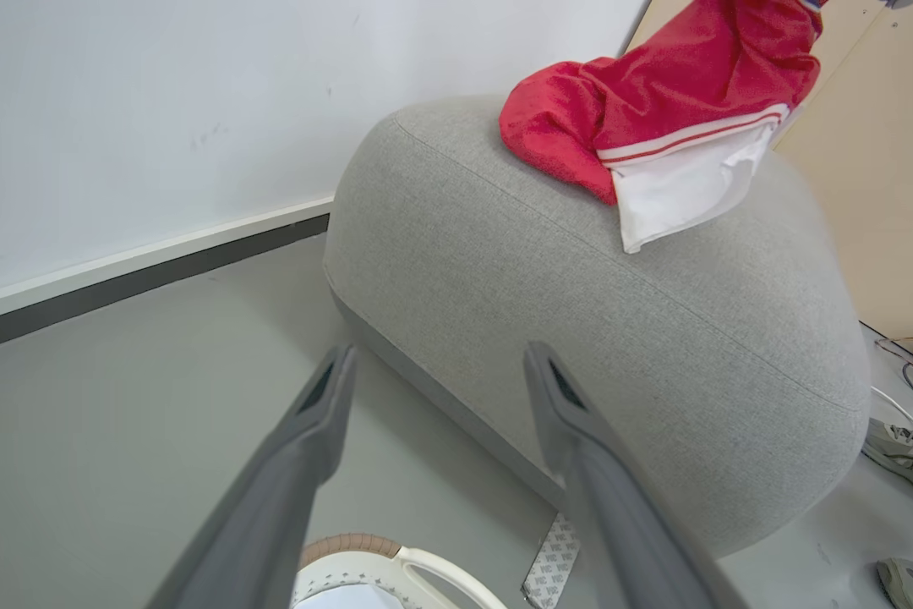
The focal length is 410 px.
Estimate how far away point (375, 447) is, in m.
0.513
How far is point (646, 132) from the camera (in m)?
0.344
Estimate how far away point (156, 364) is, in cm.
49.8
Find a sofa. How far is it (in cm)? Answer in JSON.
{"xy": [609, 337], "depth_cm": 33.9}
